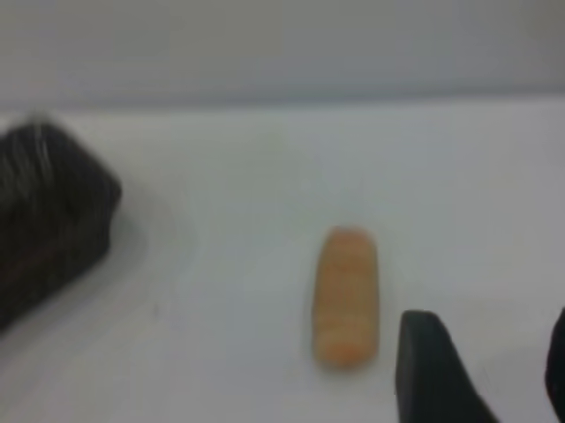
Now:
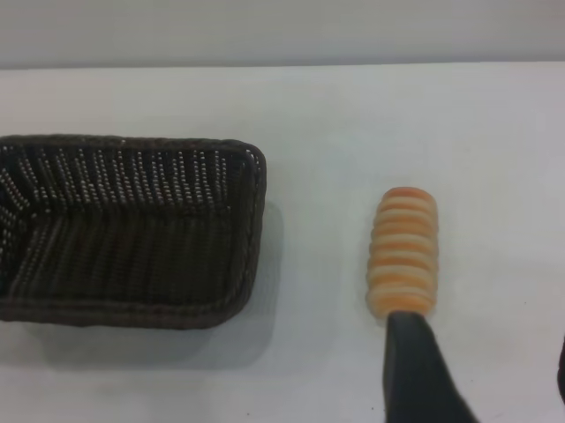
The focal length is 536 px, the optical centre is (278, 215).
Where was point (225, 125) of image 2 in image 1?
[168, 176]
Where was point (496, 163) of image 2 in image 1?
[430, 208]
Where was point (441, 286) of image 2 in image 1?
[383, 330]
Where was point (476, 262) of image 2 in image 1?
[415, 304]
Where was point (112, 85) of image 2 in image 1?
hidden
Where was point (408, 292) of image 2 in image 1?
[350, 337]
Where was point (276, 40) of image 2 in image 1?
[217, 94]
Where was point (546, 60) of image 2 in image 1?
[472, 110]
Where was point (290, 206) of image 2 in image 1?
[234, 255]
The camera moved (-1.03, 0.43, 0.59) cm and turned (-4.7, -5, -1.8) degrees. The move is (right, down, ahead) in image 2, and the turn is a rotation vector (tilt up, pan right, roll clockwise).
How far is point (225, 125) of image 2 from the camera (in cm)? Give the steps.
Same point in image 1: (168, 176)
Lens distortion: small
With the camera's turn undone = (168, 176) rotated by (4.7, 5, 1.8) degrees = (217, 130)
Parallax in x = 217 − 225 = -8 px, too small to triangulate
Estimated depth ≈ 69.1 cm
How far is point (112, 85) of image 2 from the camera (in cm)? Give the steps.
Same point in image 1: hidden, so can't triangulate
Estimated depth ≈ 76.9 cm
